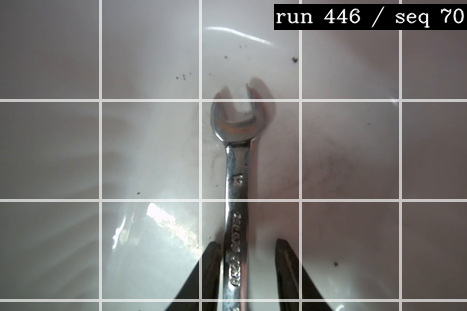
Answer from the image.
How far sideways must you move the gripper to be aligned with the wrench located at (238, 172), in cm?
0.4cm to the left.
